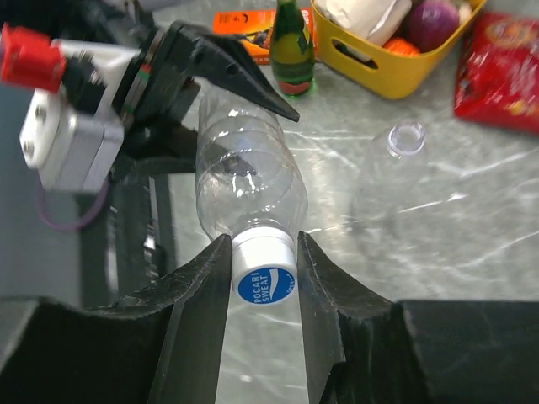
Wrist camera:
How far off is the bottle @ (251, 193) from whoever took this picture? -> Approximately 16.3cm
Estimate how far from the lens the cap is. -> Approximately 13.0cm
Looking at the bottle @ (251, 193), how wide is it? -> Approximately 5.8cm
